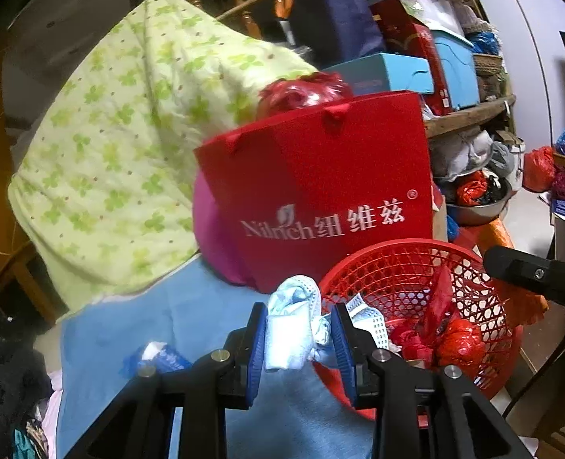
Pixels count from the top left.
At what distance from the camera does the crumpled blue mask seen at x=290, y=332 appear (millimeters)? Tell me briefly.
Estimated at 101mm.

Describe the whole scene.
A black gripper is holding a crumpled light blue item in front of a red plastic basket in a cluttered room. Behind it are a blue-covered surface, a pale yellow cloth with green leaves, and a big red bag with white lettering. On the right, shelves are crowded with boxes, plastic bags and other household things.

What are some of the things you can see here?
There is a basket, a large bag with lettering on it, a leaf-patterned cloth, a blue sheet, and shelves holding boxes and plastic bags.

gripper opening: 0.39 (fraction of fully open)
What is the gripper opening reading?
0.39 of fully open

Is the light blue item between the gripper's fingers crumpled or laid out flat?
It is crumpled and bunched up.

